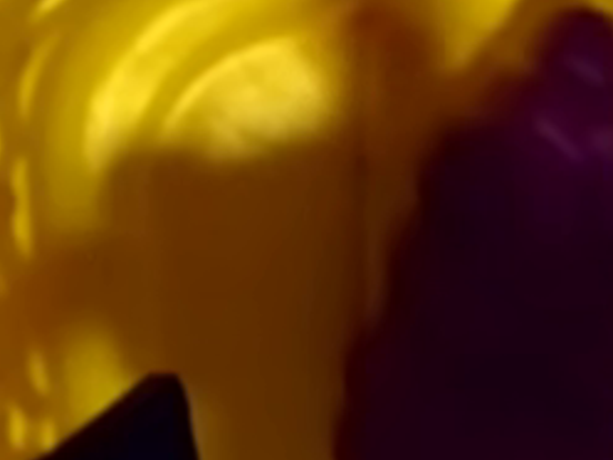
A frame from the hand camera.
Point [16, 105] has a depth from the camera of 17.3cm.
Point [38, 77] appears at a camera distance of 17.5cm.
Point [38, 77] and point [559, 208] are 9.9cm apart.
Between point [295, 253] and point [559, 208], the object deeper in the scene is point [295, 253].
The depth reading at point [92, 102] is 18.7cm.
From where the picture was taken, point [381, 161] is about 19.0cm away.
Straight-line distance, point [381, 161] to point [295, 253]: 2.5cm.
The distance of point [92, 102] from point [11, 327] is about 4.6cm.
